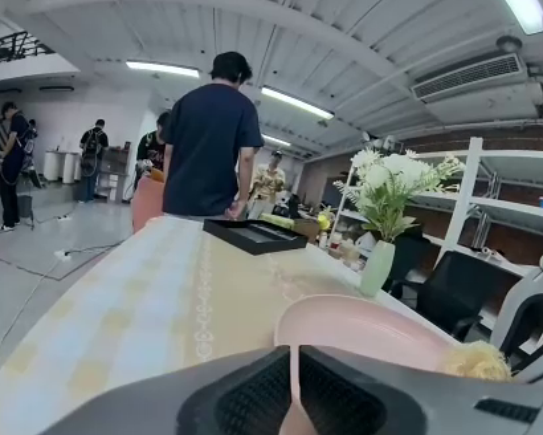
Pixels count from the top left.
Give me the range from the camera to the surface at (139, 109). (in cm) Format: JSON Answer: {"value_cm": 409.4}
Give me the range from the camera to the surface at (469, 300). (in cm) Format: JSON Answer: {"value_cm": 85.7}
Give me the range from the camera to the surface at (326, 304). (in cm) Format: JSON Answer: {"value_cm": 26.1}
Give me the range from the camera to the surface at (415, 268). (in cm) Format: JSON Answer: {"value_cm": 142.4}
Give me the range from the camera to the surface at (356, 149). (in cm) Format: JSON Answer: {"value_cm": 410.7}
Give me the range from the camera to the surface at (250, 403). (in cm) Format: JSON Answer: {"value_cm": 5.6}
